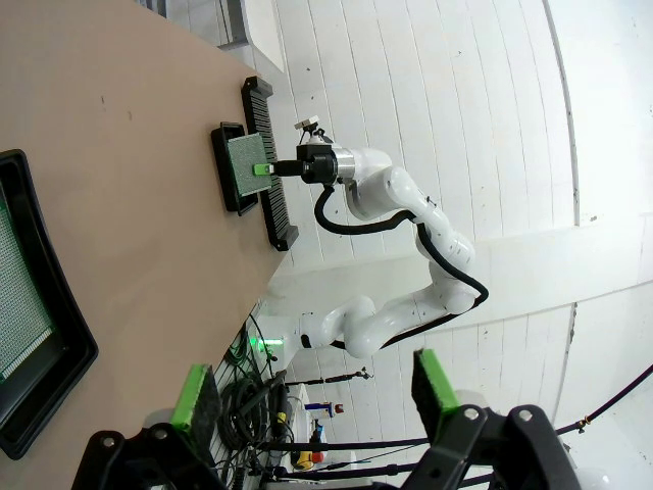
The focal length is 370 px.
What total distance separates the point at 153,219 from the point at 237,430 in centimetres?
62.3

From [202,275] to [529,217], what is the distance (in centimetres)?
201.8

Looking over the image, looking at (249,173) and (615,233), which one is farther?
(615,233)

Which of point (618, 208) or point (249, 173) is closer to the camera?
point (249, 173)

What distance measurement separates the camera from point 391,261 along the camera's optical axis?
215.5 centimetres

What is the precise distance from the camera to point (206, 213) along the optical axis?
2.032 ft

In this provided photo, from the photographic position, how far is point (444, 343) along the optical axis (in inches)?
89.89

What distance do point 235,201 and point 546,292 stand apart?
2140 mm

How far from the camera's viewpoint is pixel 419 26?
5.819ft

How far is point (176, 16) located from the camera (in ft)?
6.319

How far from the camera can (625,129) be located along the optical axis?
5.715ft

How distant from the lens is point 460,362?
7.607 feet

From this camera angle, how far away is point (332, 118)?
1.988 metres

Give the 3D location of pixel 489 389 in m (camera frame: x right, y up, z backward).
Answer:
(1.192, -1.016, -2.368)

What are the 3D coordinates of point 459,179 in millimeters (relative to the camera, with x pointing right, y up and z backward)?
(765, 402, -1979)

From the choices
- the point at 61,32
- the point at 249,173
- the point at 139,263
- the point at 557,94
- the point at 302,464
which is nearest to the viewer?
the point at 61,32

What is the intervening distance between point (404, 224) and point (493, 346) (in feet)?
3.482

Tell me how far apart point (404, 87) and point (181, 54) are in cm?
160.6

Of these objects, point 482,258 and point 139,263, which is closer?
point 139,263

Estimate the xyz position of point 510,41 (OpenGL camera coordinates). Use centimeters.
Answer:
(108.3, 121.8, -171.9)

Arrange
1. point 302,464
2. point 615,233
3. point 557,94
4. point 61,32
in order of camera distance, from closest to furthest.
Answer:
point 61,32 < point 302,464 < point 557,94 < point 615,233

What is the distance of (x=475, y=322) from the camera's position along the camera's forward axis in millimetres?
2174

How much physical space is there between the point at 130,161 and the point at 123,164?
14 millimetres
